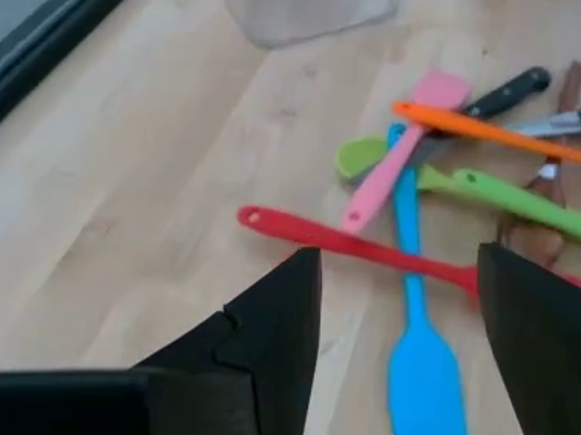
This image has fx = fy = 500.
- How much lateral travel brings the tool tip in line with the blue spatula?
- right by 3.0cm
- Please report the distance between the lens and the blue spatula.
- 26.6cm
- Gripper-frame vertical error to the blue spatula?
- down by 13.6cm
- What depth does the camera see the knife at (531, 83) at?
- 39.2cm
- How much lateral travel brings the tool tip in line with the knife at (531, 83)?
- right by 13.3cm
